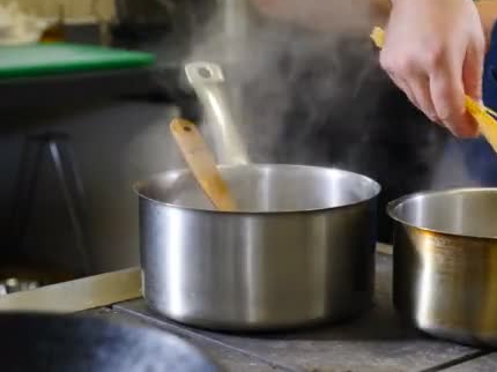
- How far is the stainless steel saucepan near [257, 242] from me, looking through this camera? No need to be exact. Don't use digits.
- One hundred twenty-nine centimetres.
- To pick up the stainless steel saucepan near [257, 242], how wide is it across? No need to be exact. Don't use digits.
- Twenty-one centimetres.
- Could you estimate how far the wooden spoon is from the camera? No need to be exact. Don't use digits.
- One hundred forty-one centimetres.
